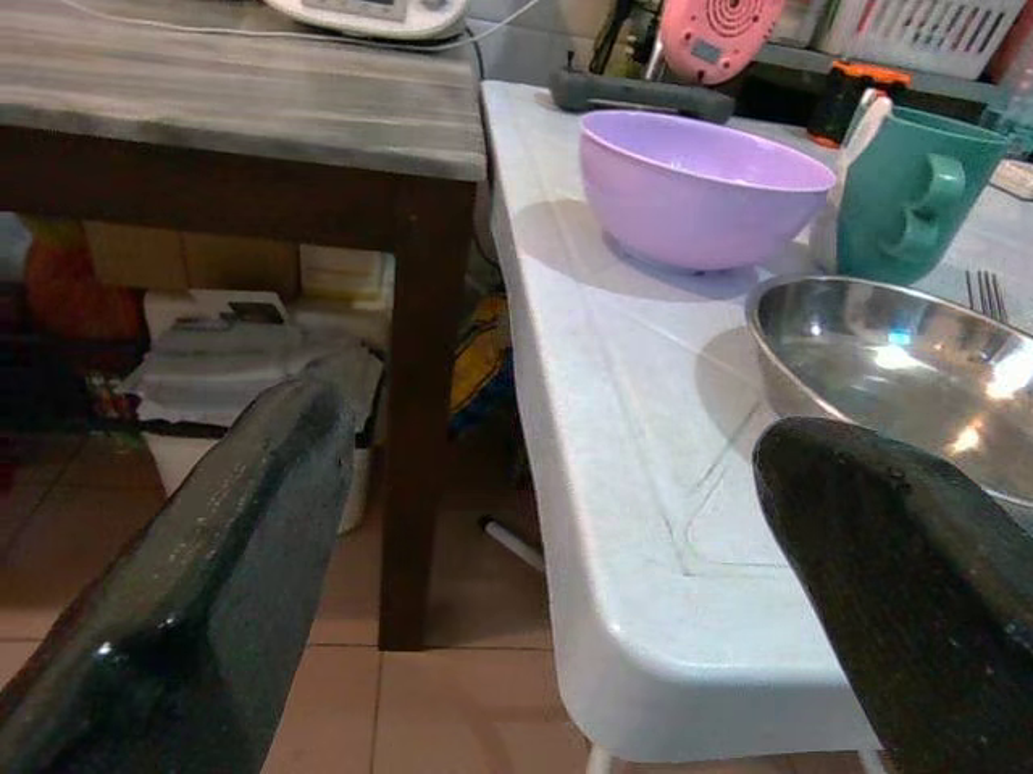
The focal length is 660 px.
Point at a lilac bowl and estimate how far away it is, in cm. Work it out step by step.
Position in the image: (694, 194)
Endpoints: (583, 173), (812, 217)
Apparent span = √((812 - 583)² + (217 - 173)²) = 233 px
Real span ≈ 11.8 cm
Depth = focal length · real span / apparent span = 660 · 11.8 / 233 = 33.4 cm
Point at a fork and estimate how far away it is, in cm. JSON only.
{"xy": [988, 294], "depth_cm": 42.3}
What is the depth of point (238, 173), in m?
0.48
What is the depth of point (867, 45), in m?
0.79
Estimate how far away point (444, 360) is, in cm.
61.4
